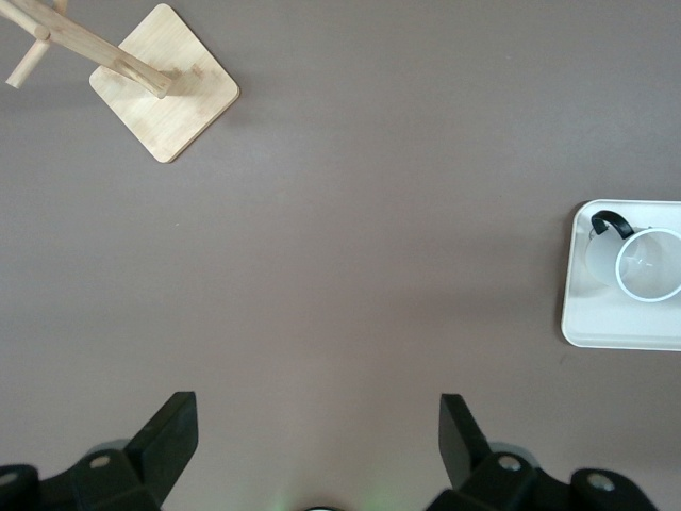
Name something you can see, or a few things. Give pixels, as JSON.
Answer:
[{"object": "rack", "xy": [162, 98]}]

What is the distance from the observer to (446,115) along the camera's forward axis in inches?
22.97

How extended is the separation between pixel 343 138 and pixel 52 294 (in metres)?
0.524

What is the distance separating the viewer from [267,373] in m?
0.660

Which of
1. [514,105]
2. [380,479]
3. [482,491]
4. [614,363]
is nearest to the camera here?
[482,491]

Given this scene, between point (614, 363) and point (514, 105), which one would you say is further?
point (614, 363)

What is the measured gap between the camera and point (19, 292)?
2.161 feet

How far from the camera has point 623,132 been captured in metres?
0.575

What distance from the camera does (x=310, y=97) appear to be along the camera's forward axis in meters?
0.589

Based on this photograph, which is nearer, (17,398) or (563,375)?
(563,375)

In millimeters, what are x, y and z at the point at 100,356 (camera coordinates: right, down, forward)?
(-399, 157, 670)

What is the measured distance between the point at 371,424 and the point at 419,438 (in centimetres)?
8.1

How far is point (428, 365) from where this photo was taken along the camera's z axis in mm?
645

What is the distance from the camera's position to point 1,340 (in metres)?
0.674

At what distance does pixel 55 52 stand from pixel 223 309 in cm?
44.8

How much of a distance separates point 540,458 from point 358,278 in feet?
1.370

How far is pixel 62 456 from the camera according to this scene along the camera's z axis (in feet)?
2.309

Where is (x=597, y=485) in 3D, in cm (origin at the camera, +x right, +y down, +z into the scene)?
(5.8, 5.1, 9.3)
